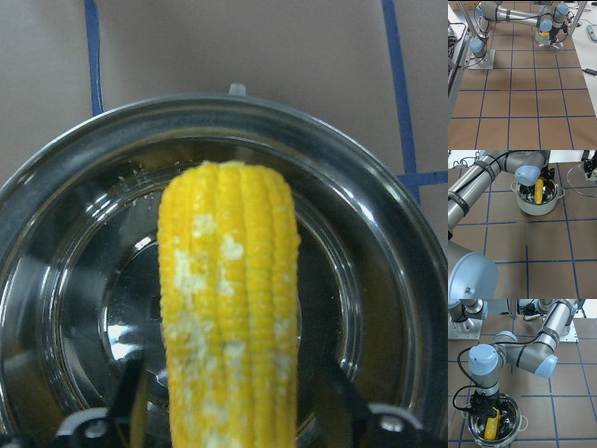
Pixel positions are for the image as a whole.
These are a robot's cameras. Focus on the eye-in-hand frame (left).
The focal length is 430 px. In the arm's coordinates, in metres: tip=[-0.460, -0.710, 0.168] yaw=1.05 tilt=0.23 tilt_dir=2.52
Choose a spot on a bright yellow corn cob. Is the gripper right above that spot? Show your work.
Bright yellow corn cob: pixel (230, 309)
Where the gripper would land: (228, 380)
Offset right in the image ≈ 0.003 m
Offset up in the image ≈ 0.026 m
Image right, in the arm's axes = (cos(yaw), sin(yaw)) = (cos(1.05), sin(1.05)) = (0.498, 0.867)
Image up, in the arm's axes = (-sin(yaw), cos(yaw)) = (-0.867, 0.498)
Move = offset right · image right + offset up · image up = 0.003 · (0.498, 0.867) + 0.026 · (-0.867, 0.498) = (-0.021, 0.016) m
Target = tip + move = (-0.460, -0.710) + (-0.021, 0.016) = (-0.481, -0.694) m
Length of the move = √((-0.021)² + 0.016²) = 0.026 m
Lined up (within 0.02 m)? 0.026 ≥ 0.02, so no
